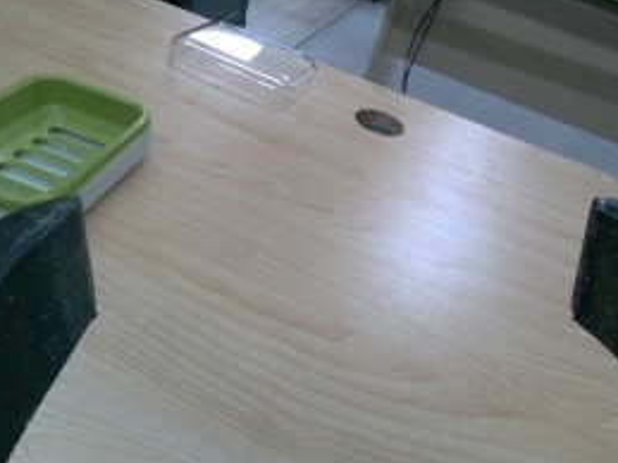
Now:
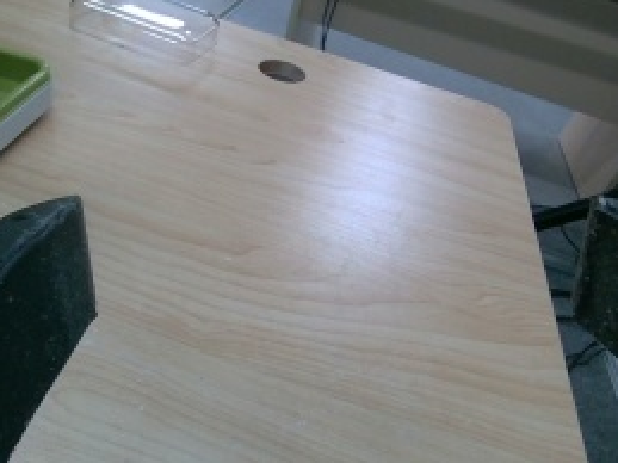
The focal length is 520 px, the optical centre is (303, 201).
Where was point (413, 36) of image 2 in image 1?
[501, 78]
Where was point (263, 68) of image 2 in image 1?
[359, 117]
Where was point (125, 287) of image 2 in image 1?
[213, 372]
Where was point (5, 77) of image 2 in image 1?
[111, 122]
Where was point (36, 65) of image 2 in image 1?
[140, 110]
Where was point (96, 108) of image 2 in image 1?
[191, 156]
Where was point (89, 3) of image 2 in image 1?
[189, 41]
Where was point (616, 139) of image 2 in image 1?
out of view
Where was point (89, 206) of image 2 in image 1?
[180, 269]
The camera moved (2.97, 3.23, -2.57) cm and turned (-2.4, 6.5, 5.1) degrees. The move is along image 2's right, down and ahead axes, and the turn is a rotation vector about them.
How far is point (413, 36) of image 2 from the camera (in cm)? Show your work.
Match in image 1: (501, 78)
Lens distortion: small
Corrected for the turn = (501, 78) rotated by (2.4, -6.5, -5.1) degrees = (426, 45)
Parallax in x = 426 − 413 = 13 px
Pixels from centre = 426 − 303 = 123 px
Depth = (focal length × move right − pixels from centre × move ahead) ÷ parallax = (520 × 2.97 − 123 × (-2.57)) ÷ 13 = (1544.4 − (-316.11)) ÷ 13 = 1860.51 ÷ 13 = 143.1 cm
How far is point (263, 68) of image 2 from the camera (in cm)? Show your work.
Match in image 1: (359, 117)
Lens distortion: small
Corrected for the turn = (359, 117) rotated by (2.4, -6.5, -5.1) degrees = (291, 93)
Parallax in x = 291 − 263 = 28 px
Pixels from centre = 291 − 303 = -12 px
Depth = (focal length × move right − pixels from centre × move ahead) ÷ parallax = (520 × 2.97 − (-12) × (-2.57)) ÷ 28 = (1544.4 − 30.84) ÷ 28 = 1513.56 ÷ 28 = 54.1 cm
